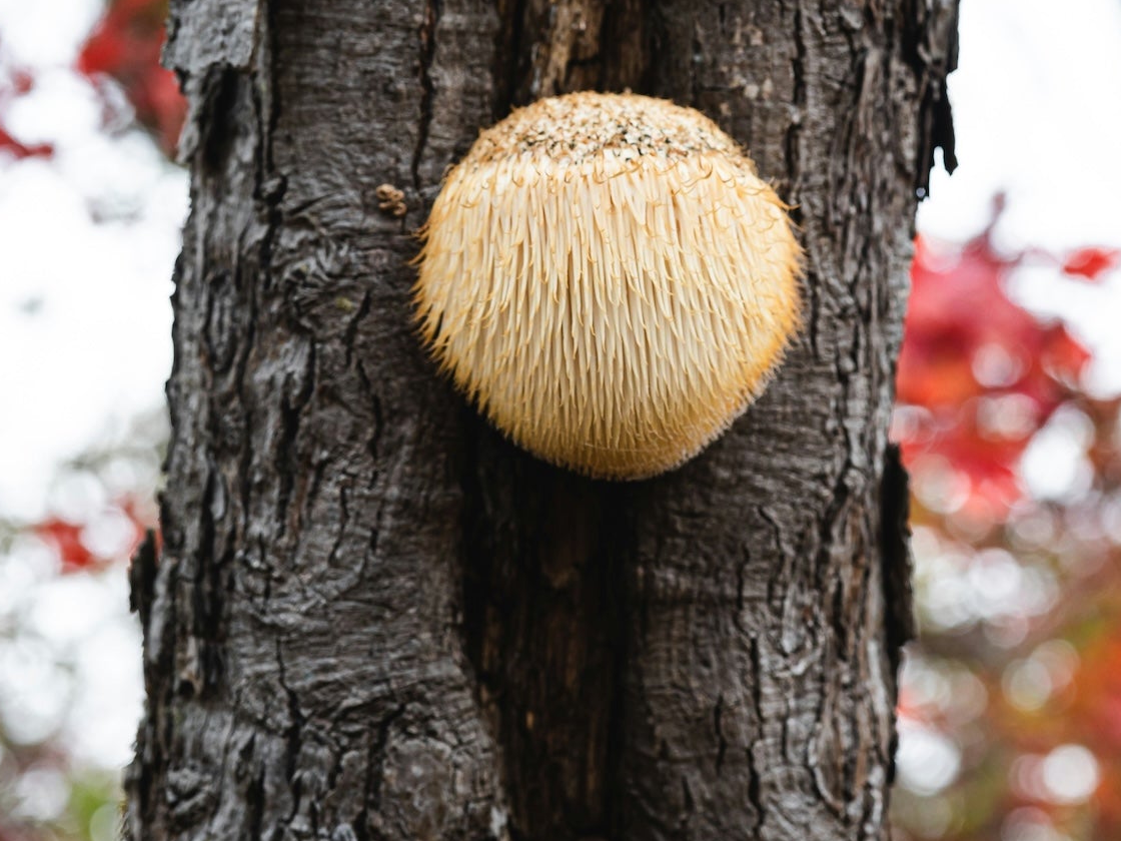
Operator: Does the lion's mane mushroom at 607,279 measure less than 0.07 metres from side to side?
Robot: Nope.
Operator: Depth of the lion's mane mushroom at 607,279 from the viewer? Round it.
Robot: 0.50 metres.
